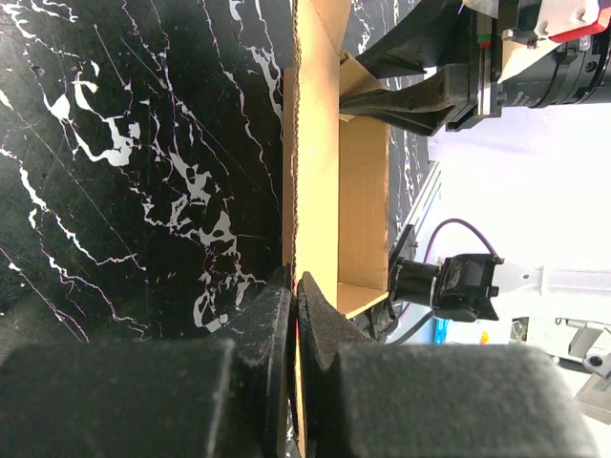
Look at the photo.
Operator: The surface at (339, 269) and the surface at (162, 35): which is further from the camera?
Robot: The more distant is the surface at (339, 269).
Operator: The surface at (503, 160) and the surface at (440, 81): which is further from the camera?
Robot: The more distant is the surface at (503, 160).
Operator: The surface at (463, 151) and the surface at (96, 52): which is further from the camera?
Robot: The more distant is the surface at (463, 151).
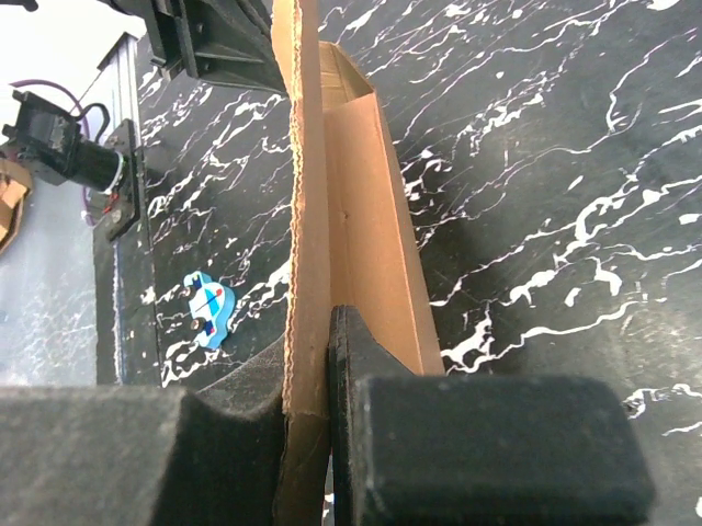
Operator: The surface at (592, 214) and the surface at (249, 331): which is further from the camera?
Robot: The more distant is the surface at (249, 331).
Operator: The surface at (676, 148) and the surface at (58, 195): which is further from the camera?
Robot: The more distant is the surface at (58, 195).
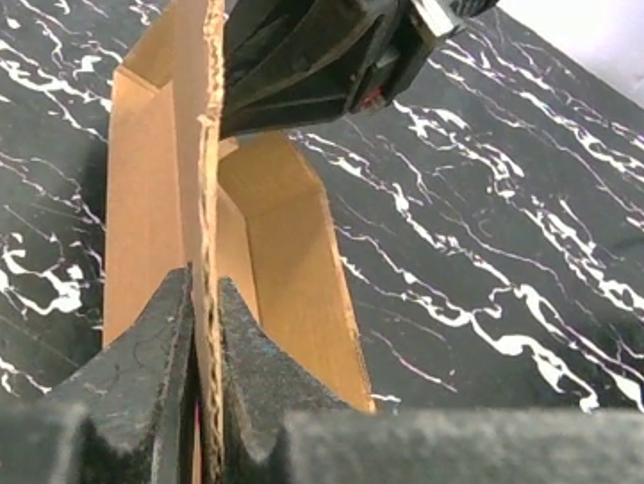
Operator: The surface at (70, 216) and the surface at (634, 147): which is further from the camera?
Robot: The more distant is the surface at (634, 147).
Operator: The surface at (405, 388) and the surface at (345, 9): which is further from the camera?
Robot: The more distant is the surface at (405, 388).
